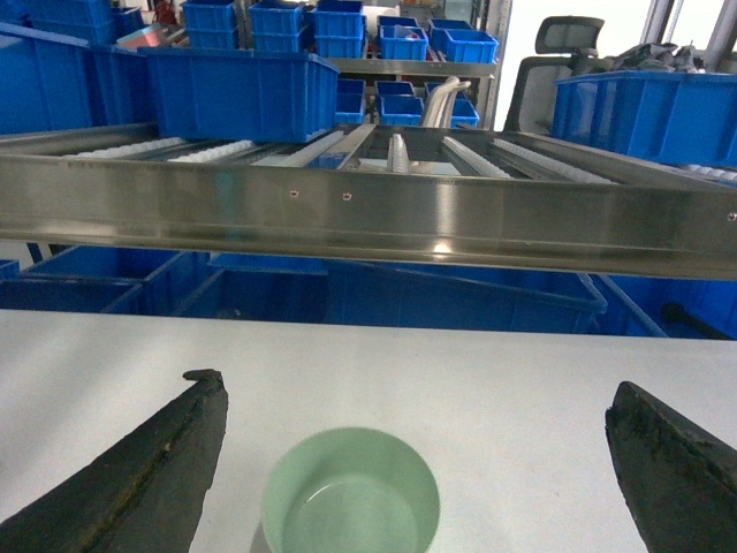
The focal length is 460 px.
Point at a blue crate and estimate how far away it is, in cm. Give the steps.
Position in the image: (237, 98)
Edge pixels: (151, 90), (335, 100)
Size in the image = √((335 − 151)² + (100 − 90)²) = 184 px
Actual size ≈ 40.6 cm
Distance = focal length × actual size ÷ size in the image = 460 × 40.6 ÷ 184 = 101.5 cm
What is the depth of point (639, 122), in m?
0.934
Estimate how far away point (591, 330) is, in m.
0.815
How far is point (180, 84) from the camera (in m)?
0.915
